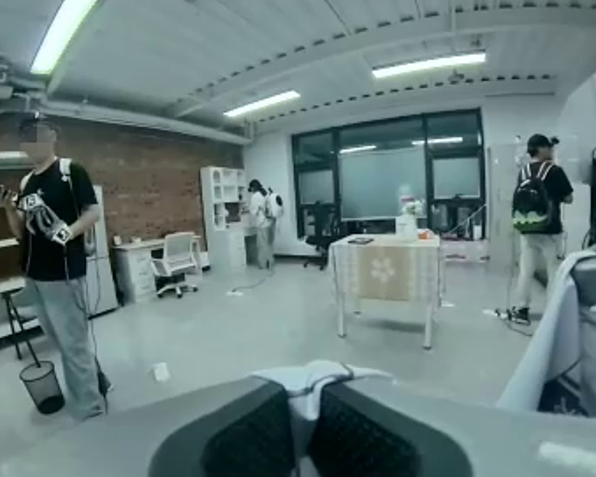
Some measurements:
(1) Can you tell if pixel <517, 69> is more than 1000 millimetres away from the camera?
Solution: Yes
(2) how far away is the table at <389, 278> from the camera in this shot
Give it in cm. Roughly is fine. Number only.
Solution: 178
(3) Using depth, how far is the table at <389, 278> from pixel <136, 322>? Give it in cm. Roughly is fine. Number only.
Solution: 247
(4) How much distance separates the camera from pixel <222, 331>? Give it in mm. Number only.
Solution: 2260
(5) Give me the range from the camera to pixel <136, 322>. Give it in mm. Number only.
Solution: 2432
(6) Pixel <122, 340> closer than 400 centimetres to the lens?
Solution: Yes
